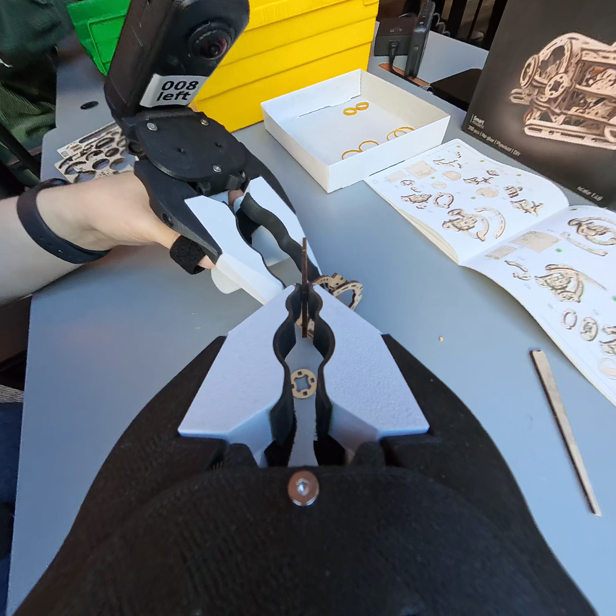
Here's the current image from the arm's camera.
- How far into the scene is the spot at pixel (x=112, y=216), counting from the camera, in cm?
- About 20.7 cm
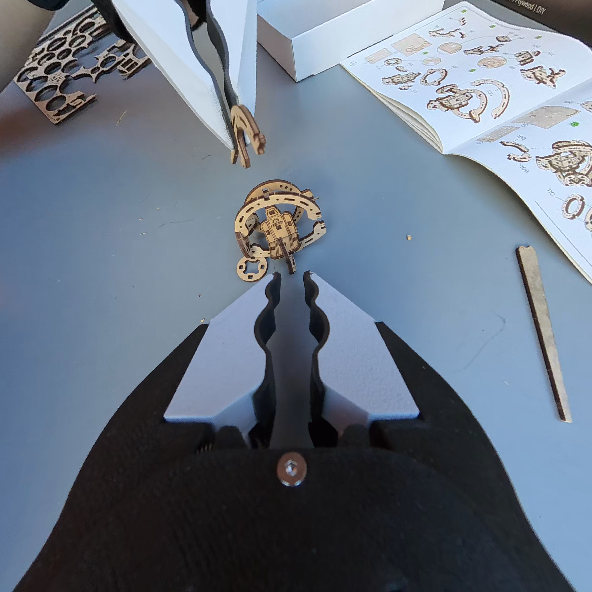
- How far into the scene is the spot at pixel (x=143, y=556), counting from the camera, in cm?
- About 4.0 cm
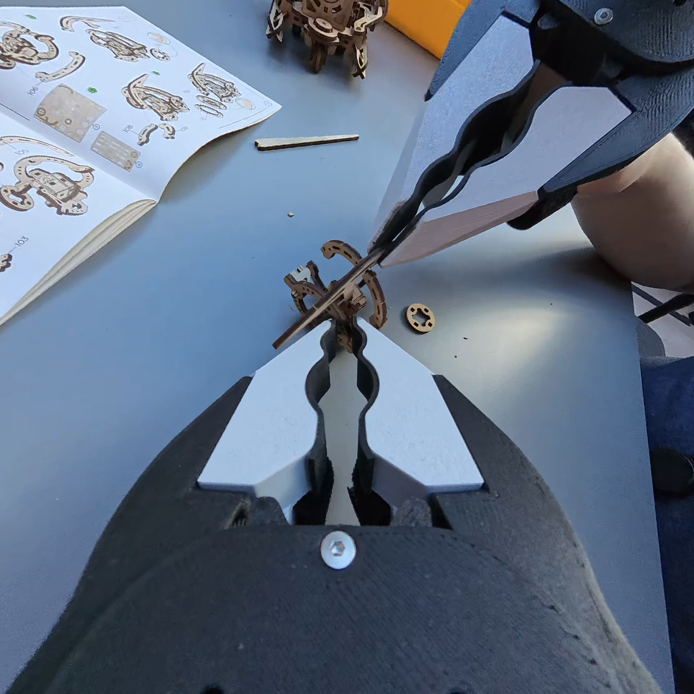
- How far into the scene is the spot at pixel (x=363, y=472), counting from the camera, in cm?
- About 7.5 cm
